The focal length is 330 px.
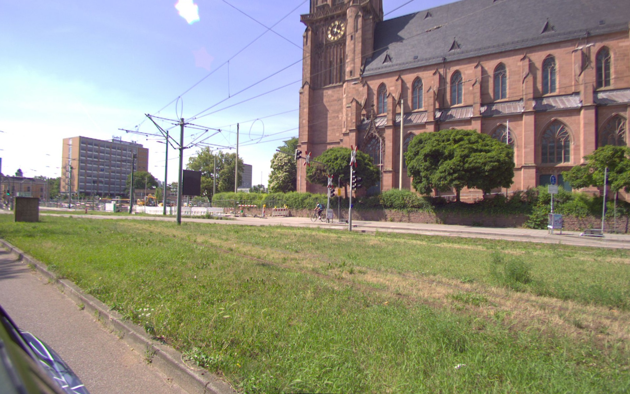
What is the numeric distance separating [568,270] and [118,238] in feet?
52.8

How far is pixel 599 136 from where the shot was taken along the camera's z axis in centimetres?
3277

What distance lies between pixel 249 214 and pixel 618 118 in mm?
42097

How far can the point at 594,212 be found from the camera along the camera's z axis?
863 inches

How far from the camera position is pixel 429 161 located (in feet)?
88.2

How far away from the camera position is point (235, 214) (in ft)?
155

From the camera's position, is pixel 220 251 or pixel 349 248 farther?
pixel 349 248

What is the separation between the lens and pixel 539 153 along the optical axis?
35197 millimetres

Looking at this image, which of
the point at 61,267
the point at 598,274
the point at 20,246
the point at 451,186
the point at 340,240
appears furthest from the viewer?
the point at 451,186

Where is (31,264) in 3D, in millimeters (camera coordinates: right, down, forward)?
(-6335, 1507, 7450)

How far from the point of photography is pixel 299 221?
125 feet

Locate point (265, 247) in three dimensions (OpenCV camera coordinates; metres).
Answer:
(-1.64, 1.86, 12.14)

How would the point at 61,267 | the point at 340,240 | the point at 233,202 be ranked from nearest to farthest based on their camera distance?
the point at 61,267
the point at 340,240
the point at 233,202

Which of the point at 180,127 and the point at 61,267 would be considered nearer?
the point at 61,267

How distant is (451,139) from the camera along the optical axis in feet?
90.2

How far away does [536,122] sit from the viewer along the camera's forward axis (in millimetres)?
35421

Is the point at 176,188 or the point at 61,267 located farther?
the point at 176,188

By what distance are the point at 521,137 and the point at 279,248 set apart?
3509 centimetres

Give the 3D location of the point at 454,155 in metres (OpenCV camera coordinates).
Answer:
(11.60, -3.18, 26.19)

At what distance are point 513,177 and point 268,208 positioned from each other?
27386 millimetres

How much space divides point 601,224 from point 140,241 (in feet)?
90.2

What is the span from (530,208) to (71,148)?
4103 centimetres

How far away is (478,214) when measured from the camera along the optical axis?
86.5 ft
